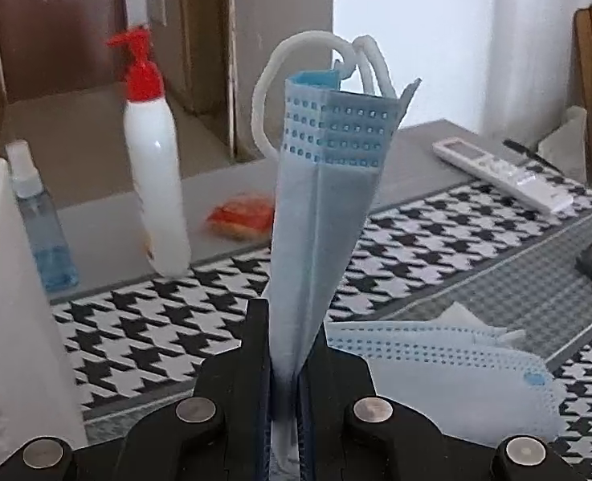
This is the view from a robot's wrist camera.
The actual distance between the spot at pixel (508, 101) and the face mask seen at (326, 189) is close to 2.12 m.
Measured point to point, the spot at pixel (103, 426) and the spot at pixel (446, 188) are 0.43 m apart.
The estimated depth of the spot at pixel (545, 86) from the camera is 1.99 m.
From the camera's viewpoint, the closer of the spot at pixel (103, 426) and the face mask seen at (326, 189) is the face mask seen at (326, 189).
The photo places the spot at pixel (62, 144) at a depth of 2.55 m.
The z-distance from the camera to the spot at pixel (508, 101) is 1.91 m.
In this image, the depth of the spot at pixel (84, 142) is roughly 2.58 m.
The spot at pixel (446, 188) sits 0.54 m from the camera.
